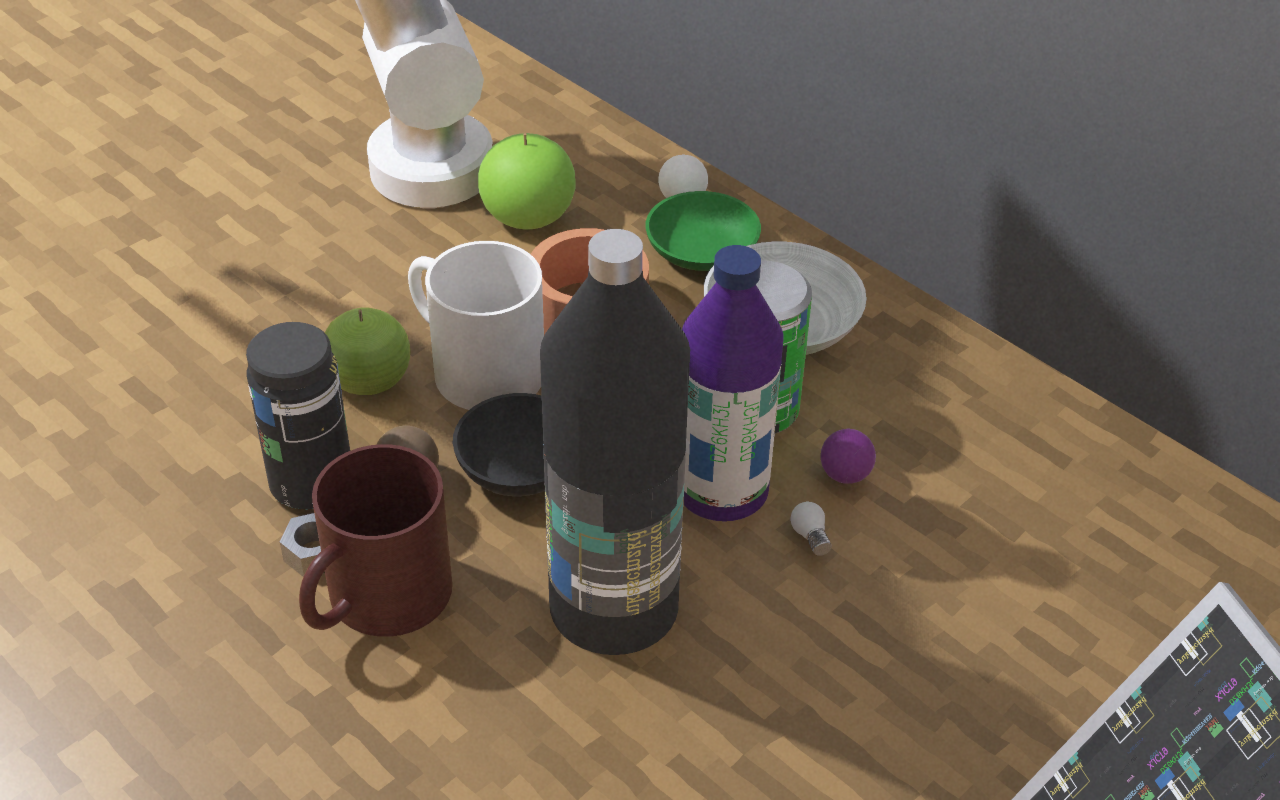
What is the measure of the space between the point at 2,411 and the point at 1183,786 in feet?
2.878

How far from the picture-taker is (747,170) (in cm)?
182.3

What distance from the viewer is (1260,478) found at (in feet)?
4.969

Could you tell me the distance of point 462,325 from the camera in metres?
1.231

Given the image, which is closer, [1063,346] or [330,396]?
[330,396]

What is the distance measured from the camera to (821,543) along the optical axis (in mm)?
1175

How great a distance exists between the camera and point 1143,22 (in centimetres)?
136.8

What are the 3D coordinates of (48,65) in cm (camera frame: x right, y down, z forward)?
(-56.2, -31.8, 161.9)

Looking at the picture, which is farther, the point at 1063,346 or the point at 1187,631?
the point at 1063,346

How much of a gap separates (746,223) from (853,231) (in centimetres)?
33.9

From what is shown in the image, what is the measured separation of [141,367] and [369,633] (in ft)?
1.086

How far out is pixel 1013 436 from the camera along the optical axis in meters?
1.279

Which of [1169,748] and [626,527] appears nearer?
[1169,748]

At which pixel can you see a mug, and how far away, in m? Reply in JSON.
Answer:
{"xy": [383, 566], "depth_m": 1.086}

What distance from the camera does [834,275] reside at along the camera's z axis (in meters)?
1.373

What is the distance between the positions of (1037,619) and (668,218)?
48.5cm

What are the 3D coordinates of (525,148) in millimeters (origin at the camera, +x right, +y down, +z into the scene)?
(-94, -207, 1405)

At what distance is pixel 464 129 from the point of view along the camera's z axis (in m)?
1.467

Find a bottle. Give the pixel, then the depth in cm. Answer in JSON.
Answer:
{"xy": [614, 454], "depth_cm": 99.4}
